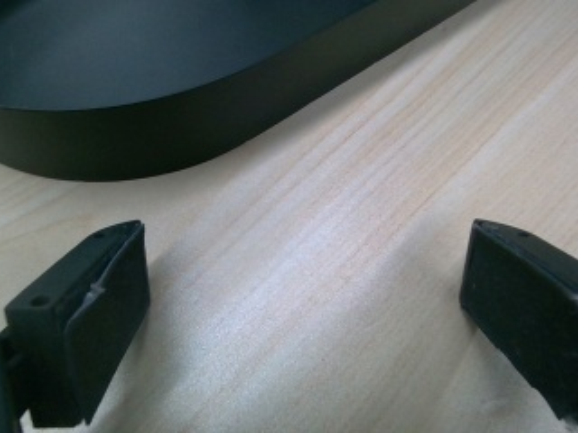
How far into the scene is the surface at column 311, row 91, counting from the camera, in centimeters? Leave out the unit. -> 13.1
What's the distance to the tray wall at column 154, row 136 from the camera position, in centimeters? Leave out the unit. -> 10.6
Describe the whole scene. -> A light wood-grain surface fills most of the view. A black tray-like object with a rounded corner sits at the top left. Two dark gripper fingers reach in from the lower left and right, with nothing between them but the bare surface.
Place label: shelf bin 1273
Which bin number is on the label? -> The label gives shelf bin 1273.
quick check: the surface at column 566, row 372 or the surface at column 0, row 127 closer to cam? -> surface at column 566, row 372
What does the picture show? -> A close view of a pale wood-grain surface with part of a black, rounded-edged tray-like object and two dark gripper fingers.
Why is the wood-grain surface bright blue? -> It isn't blue; it's pale beige.
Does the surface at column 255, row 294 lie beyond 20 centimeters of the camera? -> nope
